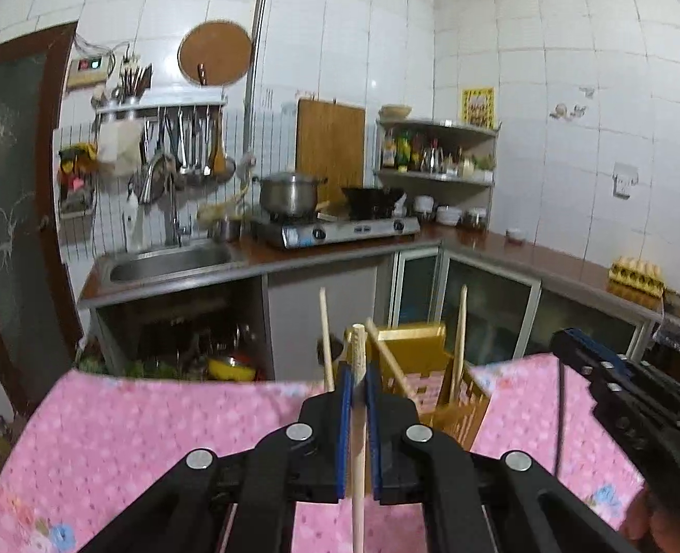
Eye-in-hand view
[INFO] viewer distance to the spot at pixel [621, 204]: 112 centimeters
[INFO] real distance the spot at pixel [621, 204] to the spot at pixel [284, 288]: 168 centimeters
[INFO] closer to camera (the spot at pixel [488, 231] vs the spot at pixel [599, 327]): The spot at pixel [599, 327]
